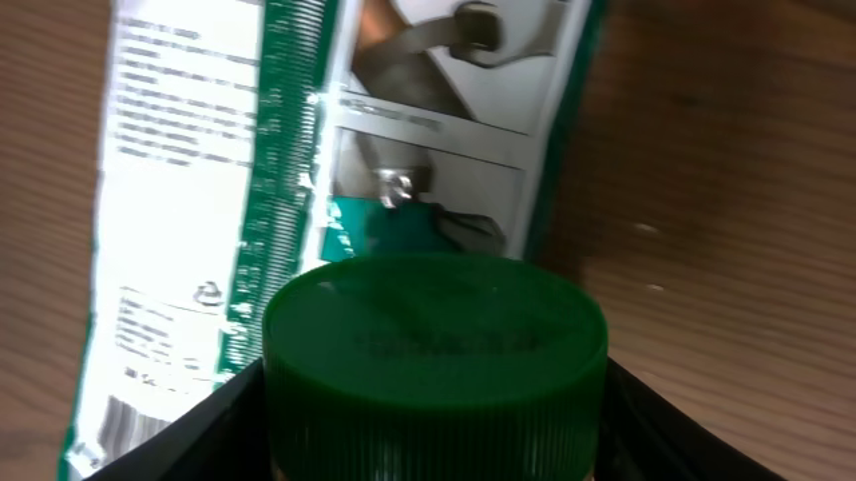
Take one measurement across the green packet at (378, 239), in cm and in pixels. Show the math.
Real size ≈ 13.7 cm
Endpoints: (95, 239), (538, 239)
Apparent size = 538 - 95 = 443 px
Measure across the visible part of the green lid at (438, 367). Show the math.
Real size ≈ 5.8 cm
Endpoints: (265, 367), (605, 367)
Apparent size = 605 - 265 = 340 px
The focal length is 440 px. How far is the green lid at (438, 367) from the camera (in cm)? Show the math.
Distance = focal length * real size / apparent size = 440 * 5.8 / 340 = 7.5 cm
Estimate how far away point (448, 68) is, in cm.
11.1
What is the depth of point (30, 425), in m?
0.168
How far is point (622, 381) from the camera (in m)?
0.077
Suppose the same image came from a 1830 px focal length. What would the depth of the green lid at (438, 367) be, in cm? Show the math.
Distance = focal length * real size / apparent size = 1830 * 5.8 / 340 = 31.2 cm
